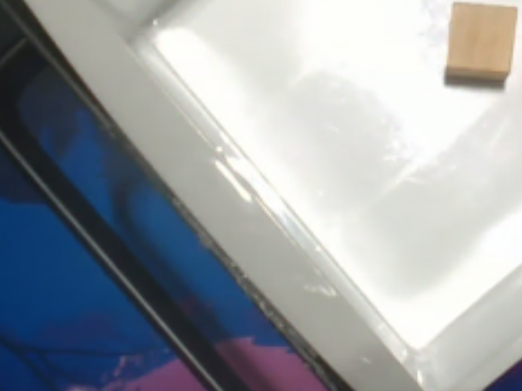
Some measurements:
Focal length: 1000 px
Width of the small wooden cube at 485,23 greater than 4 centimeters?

no

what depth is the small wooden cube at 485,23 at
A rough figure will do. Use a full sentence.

In this image, the depth of the small wooden cube at 485,23 is roughly 30 centimeters.

